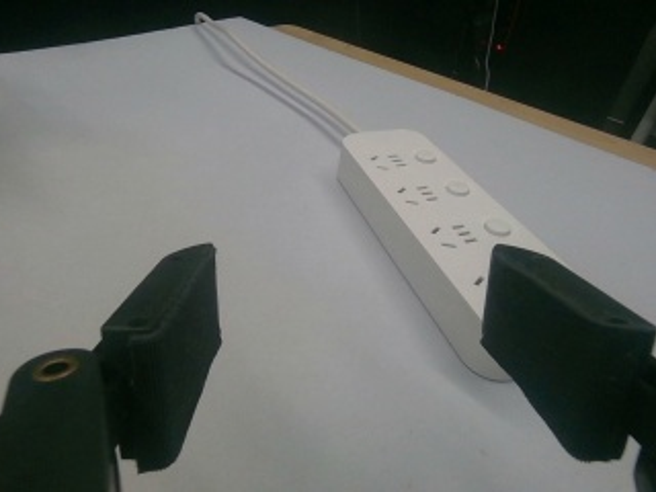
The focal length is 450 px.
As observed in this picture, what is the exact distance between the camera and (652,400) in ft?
0.224

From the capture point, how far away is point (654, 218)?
33.6cm

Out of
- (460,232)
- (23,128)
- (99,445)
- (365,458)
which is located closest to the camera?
(99,445)

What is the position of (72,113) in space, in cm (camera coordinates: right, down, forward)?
(-23.4, -12.1, 39.2)

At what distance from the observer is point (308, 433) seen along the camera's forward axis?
0.605ft

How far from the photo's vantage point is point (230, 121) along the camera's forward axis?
0.405 metres

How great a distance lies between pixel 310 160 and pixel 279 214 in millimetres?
79

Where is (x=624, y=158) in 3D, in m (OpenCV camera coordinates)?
(0.285, -0.084, 0.444)

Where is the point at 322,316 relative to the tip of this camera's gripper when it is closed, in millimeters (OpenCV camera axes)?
(-5, 29, 122)

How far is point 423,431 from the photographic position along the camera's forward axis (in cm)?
19.1

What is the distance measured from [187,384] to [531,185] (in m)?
0.344

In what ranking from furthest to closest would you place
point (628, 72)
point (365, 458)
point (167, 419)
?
1. point (628, 72)
2. point (365, 458)
3. point (167, 419)

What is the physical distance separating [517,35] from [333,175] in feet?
6.219

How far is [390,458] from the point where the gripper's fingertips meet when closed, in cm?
10.5

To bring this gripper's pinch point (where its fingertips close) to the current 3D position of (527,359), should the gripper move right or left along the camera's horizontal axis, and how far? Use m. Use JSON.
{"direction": "right", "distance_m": 0.037}

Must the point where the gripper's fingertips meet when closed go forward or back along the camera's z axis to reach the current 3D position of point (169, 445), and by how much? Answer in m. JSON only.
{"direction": "back", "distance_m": 0.043}

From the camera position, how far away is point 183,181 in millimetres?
322

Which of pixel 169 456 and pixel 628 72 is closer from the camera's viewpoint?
pixel 169 456

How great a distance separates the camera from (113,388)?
6.6cm

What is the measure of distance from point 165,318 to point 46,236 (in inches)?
9.48

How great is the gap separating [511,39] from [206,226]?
2014mm

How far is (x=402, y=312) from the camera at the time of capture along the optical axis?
243 millimetres

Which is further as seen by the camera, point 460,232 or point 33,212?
point 33,212

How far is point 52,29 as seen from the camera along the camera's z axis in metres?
0.559

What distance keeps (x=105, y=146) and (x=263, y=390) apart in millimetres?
260

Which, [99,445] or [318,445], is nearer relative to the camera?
[99,445]

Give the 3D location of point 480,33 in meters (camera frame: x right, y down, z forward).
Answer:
(0.631, -0.882, 1.882)
